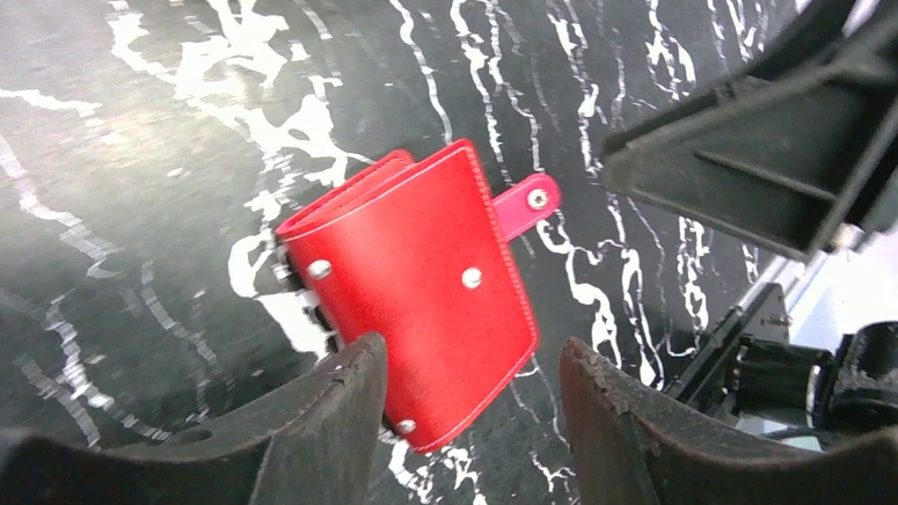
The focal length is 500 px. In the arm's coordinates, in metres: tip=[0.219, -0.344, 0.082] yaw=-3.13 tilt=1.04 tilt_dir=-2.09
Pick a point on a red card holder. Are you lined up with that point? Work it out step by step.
Red card holder: at (396, 243)
Going straight down, the gripper lands at: (364, 322)
Offset right in the image ≈ 0.000 m
Offset up in the image ≈ 0.031 m
Image right, in the arm's axes = (cos(yaw), sin(yaw)) = (cos(-3.13), sin(-3.13)) = (-1.000, -0.012)
Image up, in the arm's axes = (-sin(yaw), cos(yaw)) = (0.012, -1.000)
Move = offset right · image right + offset up · image up = 0.000 · (-1.000, -0.012) + 0.031 · (0.012, -1.000) = (0.000, -0.031) m
Goal = tip + move = (0.219, -0.344) + (0.000, -0.031) = (0.219, -0.375) m
Length of the move = √(0.000² + (-0.031)²) = 0.031 m
Lined up (within 0.02 m)? 0.031 ≥ 0.02, so no
